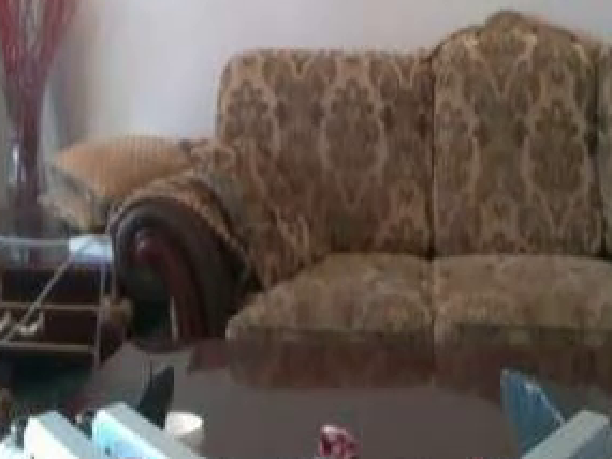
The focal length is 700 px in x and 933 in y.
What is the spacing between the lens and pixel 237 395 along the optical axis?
3.788 ft

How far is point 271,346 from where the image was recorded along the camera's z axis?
4.490 ft

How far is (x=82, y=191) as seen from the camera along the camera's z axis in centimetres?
221.3

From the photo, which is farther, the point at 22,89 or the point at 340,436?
the point at 22,89

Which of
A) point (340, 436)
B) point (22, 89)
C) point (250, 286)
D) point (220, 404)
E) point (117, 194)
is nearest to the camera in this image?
point (340, 436)

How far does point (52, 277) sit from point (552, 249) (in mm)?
1492

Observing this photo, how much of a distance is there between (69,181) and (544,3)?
1.71m

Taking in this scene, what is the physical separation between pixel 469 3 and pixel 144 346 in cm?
164.8

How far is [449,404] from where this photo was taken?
1.10 metres

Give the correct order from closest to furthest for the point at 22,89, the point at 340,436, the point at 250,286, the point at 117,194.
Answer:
the point at 340,436, the point at 250,286, the point at 117,194, the point at 22,89

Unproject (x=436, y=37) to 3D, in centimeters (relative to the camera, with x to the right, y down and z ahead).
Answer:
(47.5, -53.3, 253.4)

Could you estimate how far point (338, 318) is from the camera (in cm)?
174.4

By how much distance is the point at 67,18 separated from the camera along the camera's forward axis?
2.68 metres

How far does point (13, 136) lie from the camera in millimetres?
2572

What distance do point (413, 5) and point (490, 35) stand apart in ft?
1.11

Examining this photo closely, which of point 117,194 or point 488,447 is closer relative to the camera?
point 488,447

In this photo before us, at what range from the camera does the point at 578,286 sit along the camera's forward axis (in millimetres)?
1806

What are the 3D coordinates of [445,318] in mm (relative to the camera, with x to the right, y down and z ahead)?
(334, 159, 1713)

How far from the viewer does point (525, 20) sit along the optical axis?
2.38 m

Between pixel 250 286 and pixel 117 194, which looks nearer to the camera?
pixel 250 286

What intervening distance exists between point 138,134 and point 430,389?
6.120 ft

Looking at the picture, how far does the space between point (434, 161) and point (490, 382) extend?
1158mm

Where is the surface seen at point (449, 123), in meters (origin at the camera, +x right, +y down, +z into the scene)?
(0.464, -0.264, 2.270)
